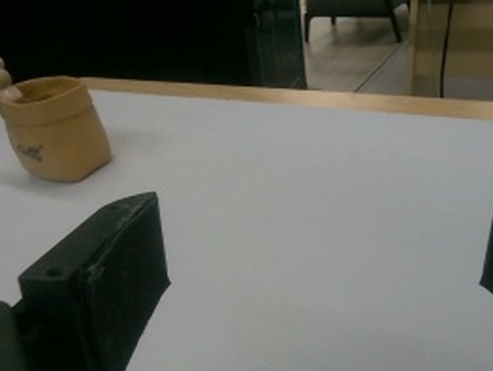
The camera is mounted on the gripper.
[INFO] the cup located at (x=55, y=127) depth (from camera): 14 in
[INFO] width across the cup located at (x=55, y=127): 3 in
